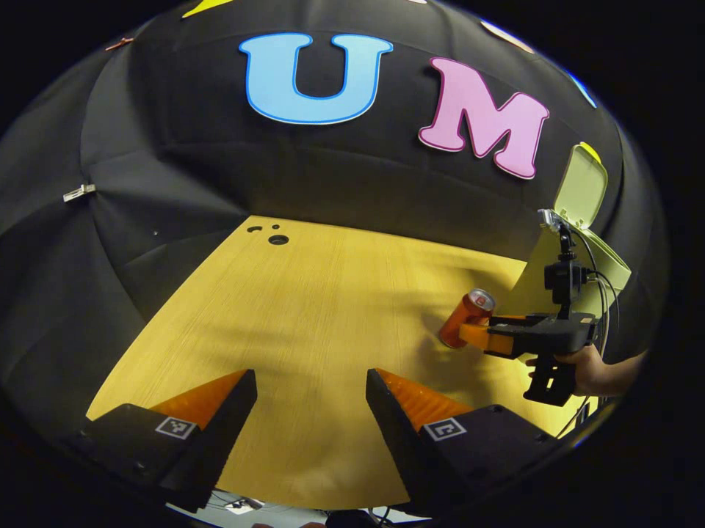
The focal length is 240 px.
Would you say the point at <447, 302> or the point at <136, 376> is farther from the camera? Answer: the point at <447, 302>
Could you estimate how far the point at <263, 150> is from the camera (inches)? Answer: approx. 18.7 inches
The point at <492, 167> is how far from the camera (inches)? Answer: approx. 18.8 inches
I need the actual distance from the point at <492, 167> to the point at <445, 312>, not the on-screen one. Use inches. Answer: approx. 16.7 inches
I want to know how far the point at <332, 283> is from the camera. Use inches. Answer: approx. 18.9 inches
Depth reading at the point at <445, 312> (inches)? Answer: approx. 18.1 inches
What depth would a depth sensor at the camera report for the point at <185, 270> (inches)? Answer: approx. 23.2 inches
